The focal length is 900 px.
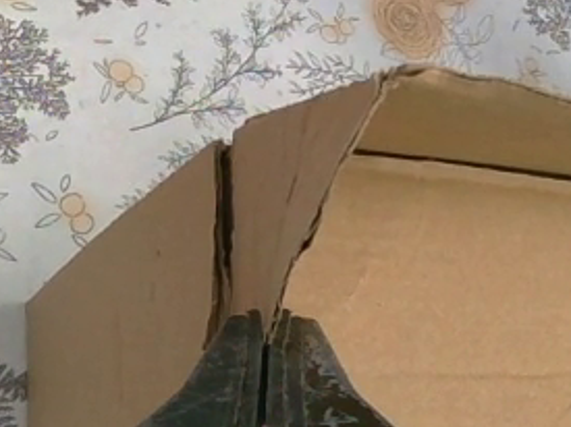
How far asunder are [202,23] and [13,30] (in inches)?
3.19

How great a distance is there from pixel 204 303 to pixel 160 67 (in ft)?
0.754

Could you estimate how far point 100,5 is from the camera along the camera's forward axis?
36.7cm

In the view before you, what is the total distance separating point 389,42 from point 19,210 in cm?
19.7

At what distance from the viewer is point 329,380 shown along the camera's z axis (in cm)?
10.8

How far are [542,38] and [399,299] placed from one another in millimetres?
347

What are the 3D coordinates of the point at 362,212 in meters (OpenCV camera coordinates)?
(0.015, 0.000, 0.174)

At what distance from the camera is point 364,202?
174mm

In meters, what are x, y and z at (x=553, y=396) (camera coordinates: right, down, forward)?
(0.056, 0.039, 0.186)

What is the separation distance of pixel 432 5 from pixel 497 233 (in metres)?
0.286

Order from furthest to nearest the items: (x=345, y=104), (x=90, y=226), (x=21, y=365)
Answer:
(x=90, y=226), (x=21, y=365), (x=345, y=104)

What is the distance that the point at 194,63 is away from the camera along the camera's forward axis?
0.379 meters

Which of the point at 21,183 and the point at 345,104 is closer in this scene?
the point at 345,104

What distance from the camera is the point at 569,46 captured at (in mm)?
488

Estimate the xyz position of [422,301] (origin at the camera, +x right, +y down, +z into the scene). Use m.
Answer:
(0.027, 0.017, 0.176)

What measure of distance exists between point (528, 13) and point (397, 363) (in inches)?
13.98

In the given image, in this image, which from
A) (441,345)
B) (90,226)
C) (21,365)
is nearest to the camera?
(441,345)

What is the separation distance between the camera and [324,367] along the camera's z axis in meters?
0.113

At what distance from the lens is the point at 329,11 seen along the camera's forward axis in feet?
1.376

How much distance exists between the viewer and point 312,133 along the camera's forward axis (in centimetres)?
13.6

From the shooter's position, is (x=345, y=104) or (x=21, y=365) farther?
(x=21, y=365)

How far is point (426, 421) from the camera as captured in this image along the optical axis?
17.2 centimetres
